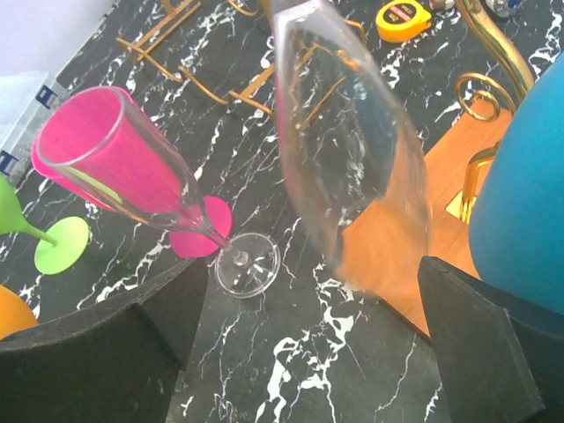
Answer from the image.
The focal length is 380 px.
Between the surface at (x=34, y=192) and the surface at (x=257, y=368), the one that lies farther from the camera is the surface at (x=34, y=192).
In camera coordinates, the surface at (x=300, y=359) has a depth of 31.8 cm.
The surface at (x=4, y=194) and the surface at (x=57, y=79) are 36.9 cm apart.
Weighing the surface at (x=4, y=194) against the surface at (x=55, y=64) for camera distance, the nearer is the surface at (x=4, y=194).
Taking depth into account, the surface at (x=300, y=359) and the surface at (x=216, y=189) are 21.4 cm apart.
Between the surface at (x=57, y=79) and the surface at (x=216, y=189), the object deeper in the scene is the surface at (x=57, y=79).
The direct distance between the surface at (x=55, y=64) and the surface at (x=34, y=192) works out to 28.3 cm.
